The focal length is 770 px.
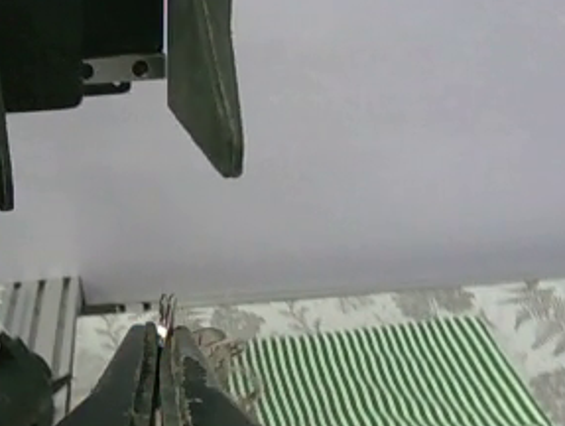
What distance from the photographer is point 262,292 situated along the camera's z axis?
92.4cm

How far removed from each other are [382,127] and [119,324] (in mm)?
359

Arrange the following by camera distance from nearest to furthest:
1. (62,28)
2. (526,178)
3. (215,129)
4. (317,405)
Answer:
(215,129) < (62,28) < (317,405) < (526,178)

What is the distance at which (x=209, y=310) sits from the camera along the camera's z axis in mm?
864

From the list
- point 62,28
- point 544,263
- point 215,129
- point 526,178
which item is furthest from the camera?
point 544,263

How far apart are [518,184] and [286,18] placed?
0.340 meters

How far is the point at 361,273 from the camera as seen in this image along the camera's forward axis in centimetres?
95.6

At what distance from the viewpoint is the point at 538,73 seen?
859mm

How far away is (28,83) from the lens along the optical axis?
248 mm

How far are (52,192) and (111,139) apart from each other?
0.309 ft

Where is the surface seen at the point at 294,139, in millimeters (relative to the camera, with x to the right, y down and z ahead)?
(10, -80, 853)

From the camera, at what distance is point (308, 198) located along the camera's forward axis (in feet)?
2.932

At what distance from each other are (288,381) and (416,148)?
301 millimetres

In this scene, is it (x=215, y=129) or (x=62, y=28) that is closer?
(x=215, y=129)

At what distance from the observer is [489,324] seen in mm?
844

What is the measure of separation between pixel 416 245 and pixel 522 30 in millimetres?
266

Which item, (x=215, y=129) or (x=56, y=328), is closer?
(x=215, y=129)

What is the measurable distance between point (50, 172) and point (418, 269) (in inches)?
17.88

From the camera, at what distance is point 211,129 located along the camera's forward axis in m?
0.211

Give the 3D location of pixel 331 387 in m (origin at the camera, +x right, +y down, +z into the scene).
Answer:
(0.045, 0.167, 0.745)

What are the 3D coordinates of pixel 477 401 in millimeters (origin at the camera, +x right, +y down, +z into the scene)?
(175, 172, 729)

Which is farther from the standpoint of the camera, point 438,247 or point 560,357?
point 438,247

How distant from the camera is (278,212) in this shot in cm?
89.7
